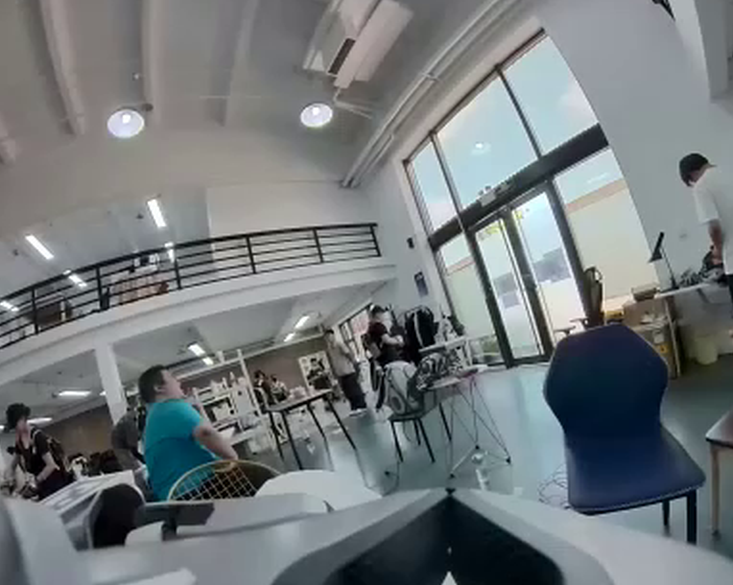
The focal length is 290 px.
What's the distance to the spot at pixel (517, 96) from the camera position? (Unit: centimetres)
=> 336.2 centimetres
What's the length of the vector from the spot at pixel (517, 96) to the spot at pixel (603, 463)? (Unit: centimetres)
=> 446.4 centimetres
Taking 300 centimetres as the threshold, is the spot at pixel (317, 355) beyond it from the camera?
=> Yes
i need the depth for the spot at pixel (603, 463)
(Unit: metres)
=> 0.557 metres
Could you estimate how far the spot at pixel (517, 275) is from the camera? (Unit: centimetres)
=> 371.6 centimetres
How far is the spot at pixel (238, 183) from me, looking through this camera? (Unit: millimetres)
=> 5634 millimetres
